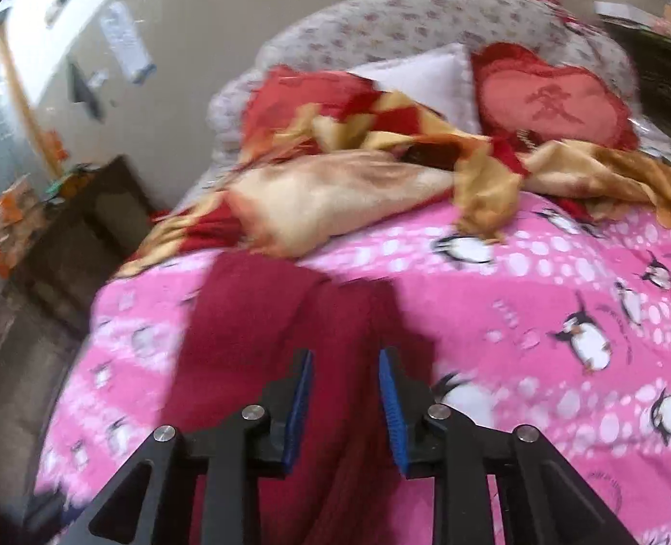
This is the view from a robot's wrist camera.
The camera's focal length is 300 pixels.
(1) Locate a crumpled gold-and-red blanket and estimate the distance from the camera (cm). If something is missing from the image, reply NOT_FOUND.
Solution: (347, 183), 28cm
